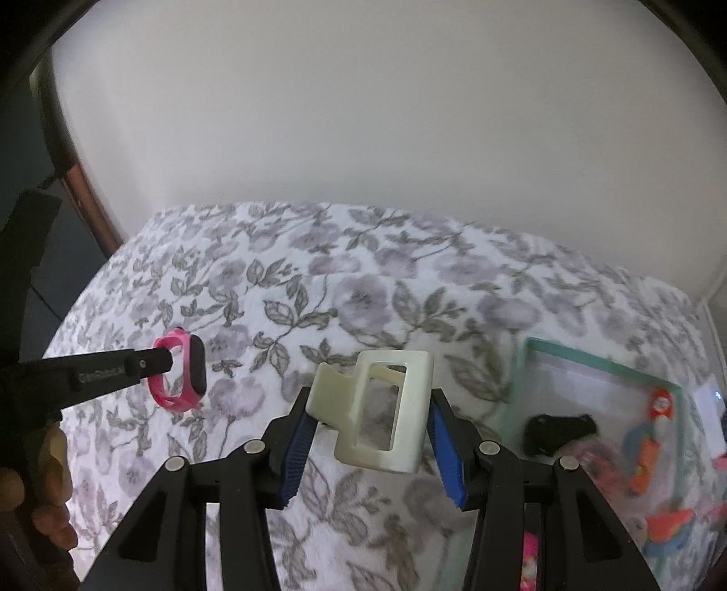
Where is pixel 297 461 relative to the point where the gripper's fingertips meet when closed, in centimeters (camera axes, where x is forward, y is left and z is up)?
(-5.1, 2.4, -0.8)

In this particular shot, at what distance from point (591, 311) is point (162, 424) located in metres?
0.51

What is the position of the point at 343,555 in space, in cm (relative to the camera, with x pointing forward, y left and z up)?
(15.6, 1.9, -17.8)

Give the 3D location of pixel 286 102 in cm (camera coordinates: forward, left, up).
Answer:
(32.8, 13.1, 34.5)

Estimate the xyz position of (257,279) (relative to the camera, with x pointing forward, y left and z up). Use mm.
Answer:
(344, 145, 53)

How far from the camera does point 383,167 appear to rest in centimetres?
37.5

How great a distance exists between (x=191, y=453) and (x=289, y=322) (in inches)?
6.98

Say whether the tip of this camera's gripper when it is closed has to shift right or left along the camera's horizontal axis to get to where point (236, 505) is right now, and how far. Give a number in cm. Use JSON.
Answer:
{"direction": "left", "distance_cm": 3.2}

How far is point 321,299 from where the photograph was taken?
30.9cm

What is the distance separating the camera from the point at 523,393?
0.707ft

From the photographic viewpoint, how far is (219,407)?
0.24 metres

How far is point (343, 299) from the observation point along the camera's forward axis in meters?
0.30

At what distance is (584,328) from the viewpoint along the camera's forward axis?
0.810ft

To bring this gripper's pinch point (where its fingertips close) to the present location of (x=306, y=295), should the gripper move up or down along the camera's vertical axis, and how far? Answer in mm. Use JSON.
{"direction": "up", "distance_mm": 65}

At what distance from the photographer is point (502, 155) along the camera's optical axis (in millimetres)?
295

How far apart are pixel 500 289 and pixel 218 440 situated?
33.4 cm

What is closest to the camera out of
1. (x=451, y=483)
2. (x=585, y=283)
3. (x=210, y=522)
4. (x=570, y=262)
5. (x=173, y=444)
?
(x=451, y=483)

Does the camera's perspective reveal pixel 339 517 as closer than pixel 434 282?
Yes

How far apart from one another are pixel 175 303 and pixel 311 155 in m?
0.31

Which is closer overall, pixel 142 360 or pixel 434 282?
pixel 142 360

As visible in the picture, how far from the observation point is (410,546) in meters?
0.16

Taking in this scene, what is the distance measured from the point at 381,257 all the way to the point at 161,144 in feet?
2.13

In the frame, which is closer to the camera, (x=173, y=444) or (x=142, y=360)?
(x=142, y=360)

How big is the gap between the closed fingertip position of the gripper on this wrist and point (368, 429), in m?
0.10

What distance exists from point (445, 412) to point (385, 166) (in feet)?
1.25

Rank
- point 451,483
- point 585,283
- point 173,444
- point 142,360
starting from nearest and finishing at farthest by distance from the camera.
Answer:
1. point 451,483
2. point 142,360
3. point 173,444
4. point 585,283

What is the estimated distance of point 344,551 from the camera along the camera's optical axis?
0.16 m
